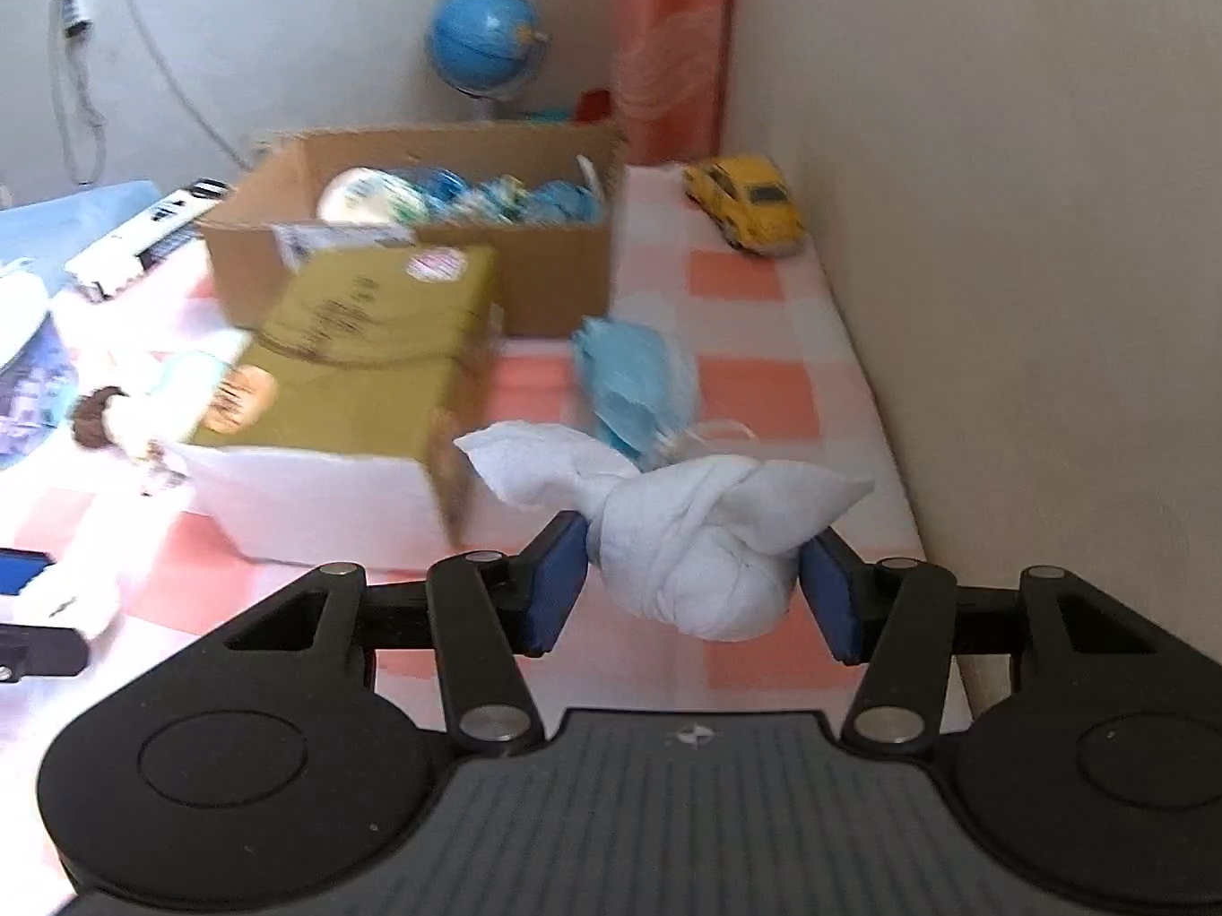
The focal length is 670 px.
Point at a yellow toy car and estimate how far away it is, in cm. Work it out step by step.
Pixel: (744, 195)
Endpoints: (713, 220), (786, 188)
Apparent size = sqrt((786 - 713)^2 + (220 - 188)^2) = 80 px
True size: about 5.2 cm
Depth = focal length * true size / apparent size = 670 * 5.2 / 80 = 43.5 cm
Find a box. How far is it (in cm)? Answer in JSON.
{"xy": [555, 272], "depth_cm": 30.1}
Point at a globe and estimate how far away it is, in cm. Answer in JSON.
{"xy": [485, 41], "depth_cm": 96.4}
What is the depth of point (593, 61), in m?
1.187
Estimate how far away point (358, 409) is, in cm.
19.3
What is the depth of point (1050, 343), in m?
0.175
